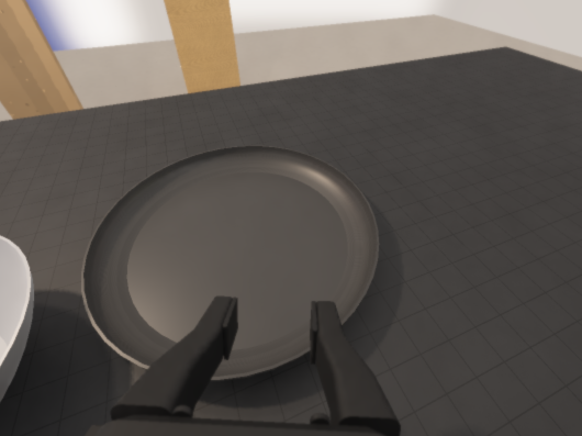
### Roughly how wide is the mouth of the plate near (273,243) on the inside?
About 25cm

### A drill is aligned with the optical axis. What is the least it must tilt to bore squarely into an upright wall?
About 47°

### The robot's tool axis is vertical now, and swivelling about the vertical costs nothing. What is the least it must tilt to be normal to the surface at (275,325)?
About 0°

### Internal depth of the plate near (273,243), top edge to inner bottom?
About 2cm

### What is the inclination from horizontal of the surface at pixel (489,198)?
About 0°

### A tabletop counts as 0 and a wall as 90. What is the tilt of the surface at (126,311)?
About 26°

